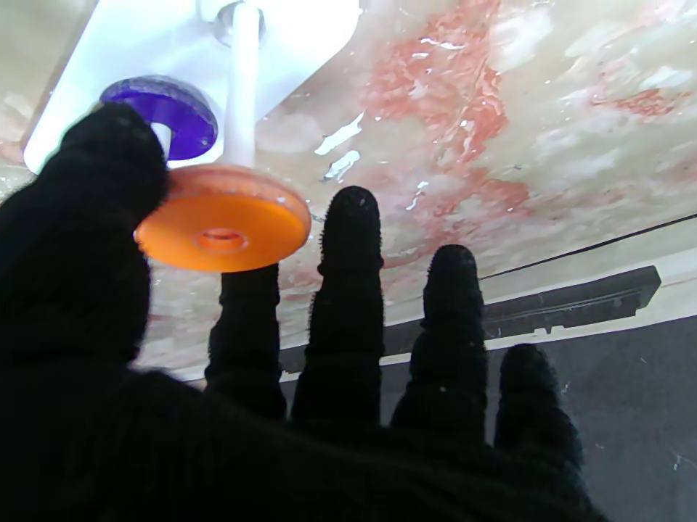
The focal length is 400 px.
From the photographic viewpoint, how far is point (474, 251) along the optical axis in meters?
0.460

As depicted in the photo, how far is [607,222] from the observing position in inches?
16.80

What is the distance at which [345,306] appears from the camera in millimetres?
126

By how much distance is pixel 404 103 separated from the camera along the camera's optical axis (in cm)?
23.2

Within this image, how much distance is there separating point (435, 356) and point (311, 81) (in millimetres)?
153

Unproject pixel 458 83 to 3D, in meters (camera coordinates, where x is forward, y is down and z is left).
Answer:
(0.225, -0.099, -0.061)

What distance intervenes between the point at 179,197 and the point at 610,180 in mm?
366

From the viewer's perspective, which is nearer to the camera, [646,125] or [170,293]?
[646,125]

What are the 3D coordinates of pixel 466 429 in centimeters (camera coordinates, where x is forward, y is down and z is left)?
(12.6, 5.2, -3.6)

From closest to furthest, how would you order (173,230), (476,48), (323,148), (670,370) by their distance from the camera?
(173,230) < (476,48) < (323,148) < (670,370)

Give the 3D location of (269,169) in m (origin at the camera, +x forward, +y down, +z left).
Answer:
(0.271, -0.064, 0.055)

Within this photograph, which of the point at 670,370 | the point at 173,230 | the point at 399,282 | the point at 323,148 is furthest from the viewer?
the point at 399,282

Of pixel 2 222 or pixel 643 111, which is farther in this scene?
pixel 643 111

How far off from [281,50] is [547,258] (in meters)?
0.434

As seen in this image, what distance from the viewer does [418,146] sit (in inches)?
10.66

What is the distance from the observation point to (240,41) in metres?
0.149

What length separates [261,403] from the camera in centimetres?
13.0

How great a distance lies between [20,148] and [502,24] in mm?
273

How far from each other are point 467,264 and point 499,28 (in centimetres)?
12.6

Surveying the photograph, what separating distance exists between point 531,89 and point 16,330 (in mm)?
264

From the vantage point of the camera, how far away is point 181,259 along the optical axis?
0.126 m

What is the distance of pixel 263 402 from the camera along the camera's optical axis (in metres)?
0.130
